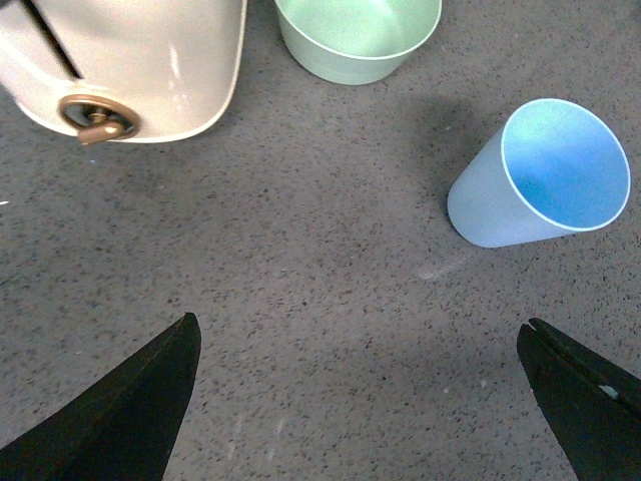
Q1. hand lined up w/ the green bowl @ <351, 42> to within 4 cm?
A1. No

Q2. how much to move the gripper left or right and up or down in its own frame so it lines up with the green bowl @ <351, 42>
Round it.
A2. Right: 1 in; up: 2 in

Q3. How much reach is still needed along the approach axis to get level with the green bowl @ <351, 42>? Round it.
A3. 11 in

